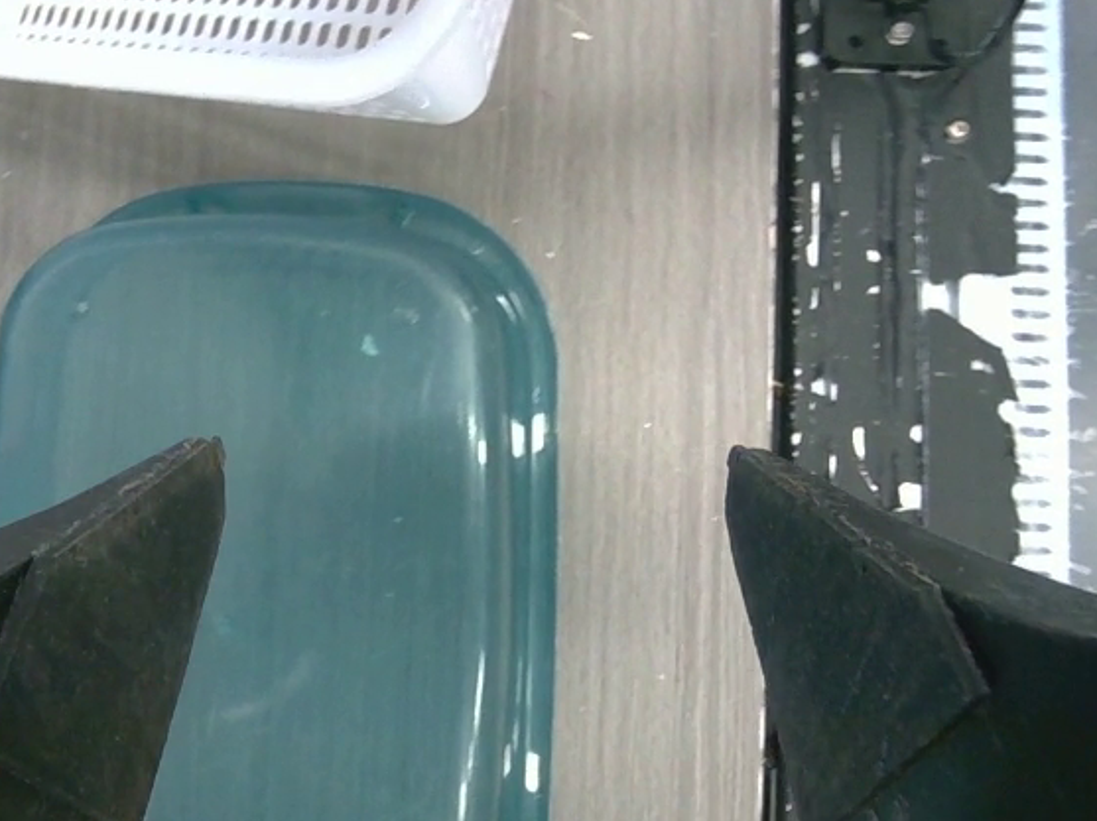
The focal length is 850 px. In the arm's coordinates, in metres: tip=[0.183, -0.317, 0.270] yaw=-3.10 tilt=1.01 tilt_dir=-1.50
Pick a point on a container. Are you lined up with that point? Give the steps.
Container: at (304, 321)
Where the gripper would land if lowered vertically: (500, 468)
Error right in the picture ≈ -0.074 m
Error up in the picture ≈ 0.054 m
Picture right, in the arm's axes = (cos(yaw), sin(yaw)) = (cos(-3.10), sin(-3.10)) = (-0.999, -0.042)
Picture up, in the arm's axes = (-sin(yaw), cos(yaw)) = (0.042, -0.999)
Move = error right × picture right + error up × picture up = -0.074 × (-0.999, -0.042) + 0.054 × (0.042, -0.999) = (0.076, -0.051) m
Goal = tip + move = (0.183, -0.317) + (0.076, -0.051) = (0.259, -0.368) m
Distance to move = √(0.076² + (-0.051)²) = 0.092 m
Lined up (within 0.02 m)? 0.092 ≥ 0.02, so no
